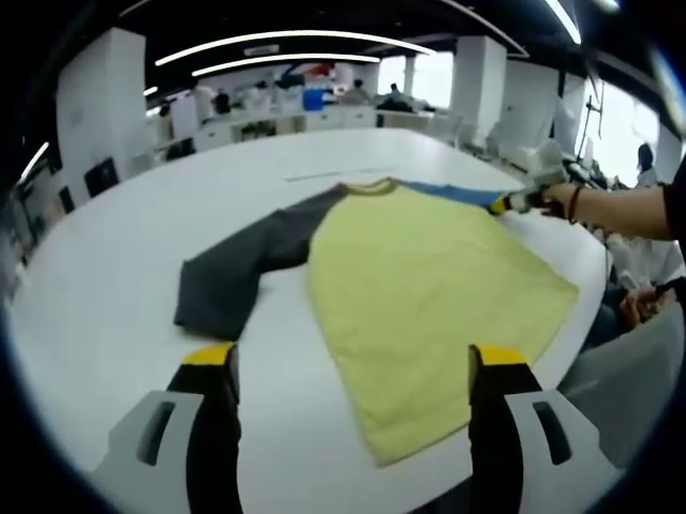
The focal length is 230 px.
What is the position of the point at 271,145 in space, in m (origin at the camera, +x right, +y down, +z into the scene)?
(-0.335, -0.451, 0.837)

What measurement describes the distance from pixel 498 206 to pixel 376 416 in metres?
0.407

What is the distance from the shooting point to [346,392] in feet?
0.537

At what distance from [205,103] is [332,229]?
4.343m

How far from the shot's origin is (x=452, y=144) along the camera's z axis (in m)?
2.338

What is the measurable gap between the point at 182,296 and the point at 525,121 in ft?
15.733

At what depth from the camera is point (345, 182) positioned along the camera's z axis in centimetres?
49.2

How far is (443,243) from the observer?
0.315 m

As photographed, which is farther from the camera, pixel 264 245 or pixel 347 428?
pixel 264 245

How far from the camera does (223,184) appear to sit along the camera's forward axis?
51.3 cm

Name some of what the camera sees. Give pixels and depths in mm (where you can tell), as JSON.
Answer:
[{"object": "blue sleeve", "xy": [456, 193], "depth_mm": 455}, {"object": "dark grey sleeve", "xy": [242, 268], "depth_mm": 262}, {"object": "white table", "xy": [119, 278]}]

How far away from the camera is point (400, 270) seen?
27.3 cm

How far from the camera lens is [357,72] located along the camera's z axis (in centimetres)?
463.2

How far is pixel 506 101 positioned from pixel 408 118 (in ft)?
8.288

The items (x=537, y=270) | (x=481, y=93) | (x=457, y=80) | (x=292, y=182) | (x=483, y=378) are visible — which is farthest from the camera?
(x=457, y=80)

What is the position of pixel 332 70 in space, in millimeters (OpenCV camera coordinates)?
(-490, -4756, 4504)

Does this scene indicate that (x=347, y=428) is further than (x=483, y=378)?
Yes

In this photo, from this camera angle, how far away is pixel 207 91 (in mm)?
2670
